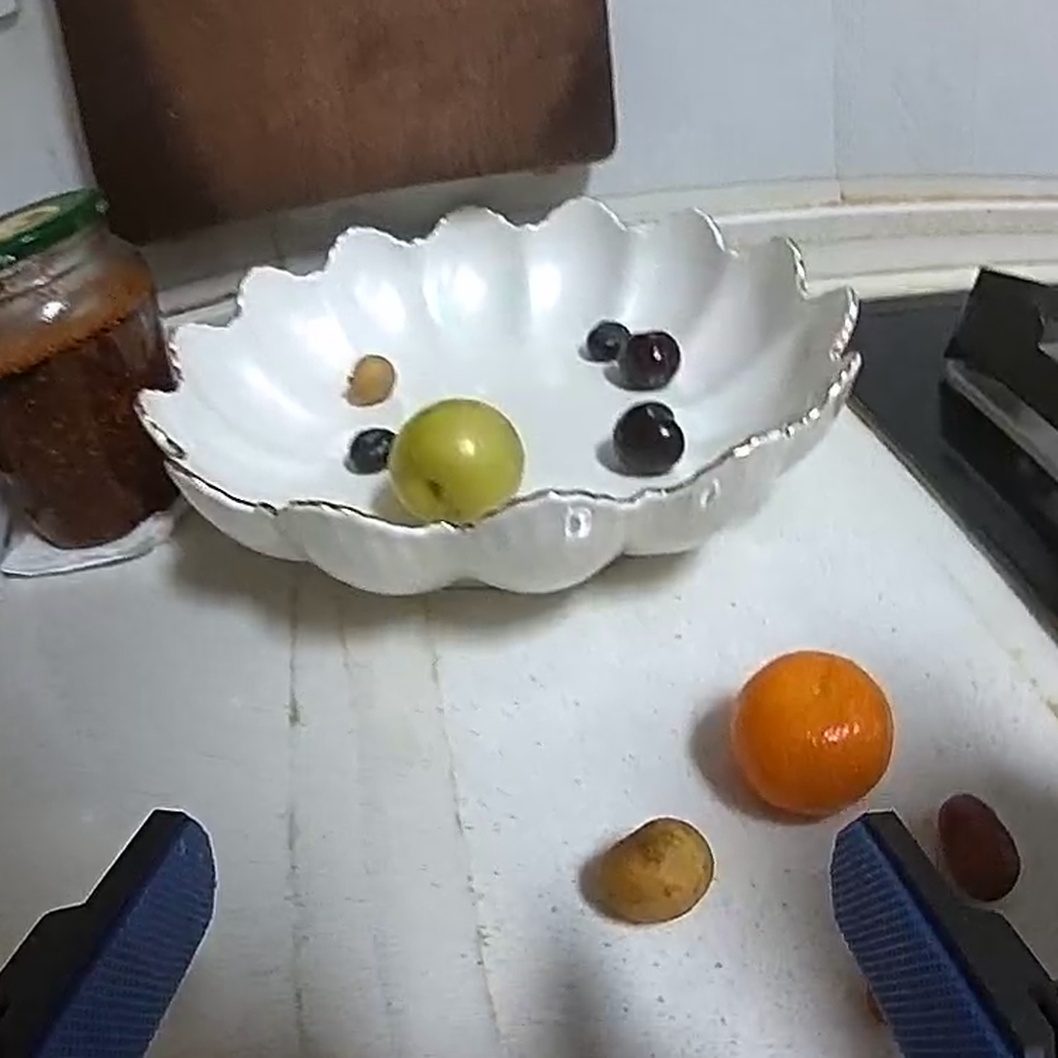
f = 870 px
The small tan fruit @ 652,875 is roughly 30 mm across.
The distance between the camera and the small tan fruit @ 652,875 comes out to 197 mm.
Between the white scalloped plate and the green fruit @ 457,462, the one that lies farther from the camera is the white scalloped plate.
